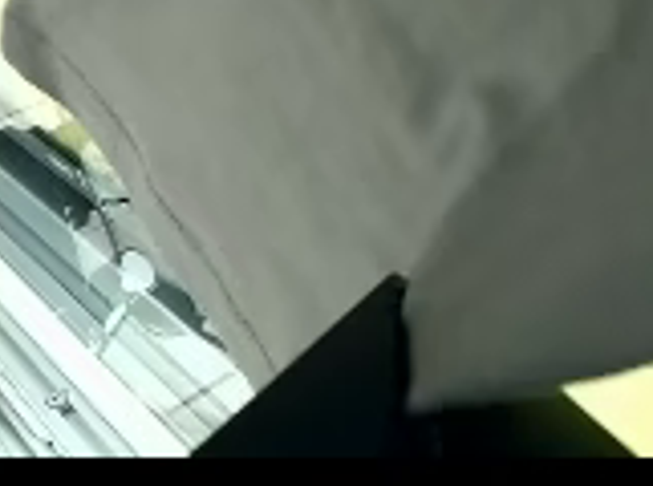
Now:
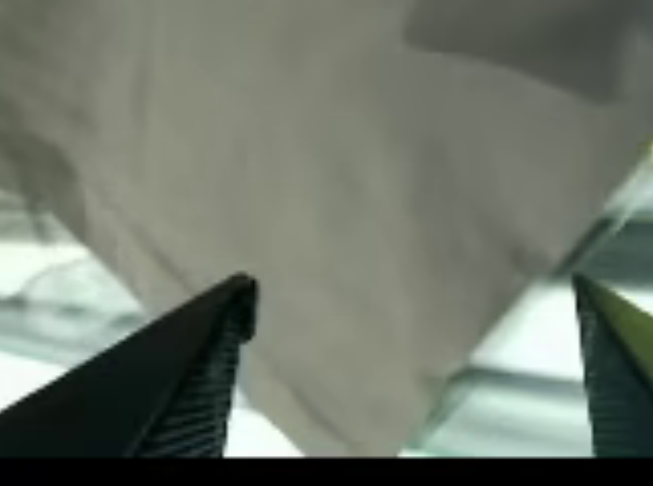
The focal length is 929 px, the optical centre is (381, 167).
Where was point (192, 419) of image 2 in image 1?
on the gripper
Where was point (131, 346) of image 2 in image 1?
on the gripper
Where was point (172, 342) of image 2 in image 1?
on the gripper
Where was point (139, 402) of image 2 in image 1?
on the gripper
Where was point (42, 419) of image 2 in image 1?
on the gripper
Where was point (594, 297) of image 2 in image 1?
on the gripper
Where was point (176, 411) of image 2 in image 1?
on the gripper
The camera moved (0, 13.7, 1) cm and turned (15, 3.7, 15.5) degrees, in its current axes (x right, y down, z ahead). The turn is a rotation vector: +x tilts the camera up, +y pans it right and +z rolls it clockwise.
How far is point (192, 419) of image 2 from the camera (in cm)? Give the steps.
Match in image 1: it moves with the camera, so can't triangulate
Depth ≈ 13.5 cm
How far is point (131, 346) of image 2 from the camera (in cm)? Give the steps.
Match in image 1: it moves with the camera, so can't triangulate
Depth ≈ 13.1 cm
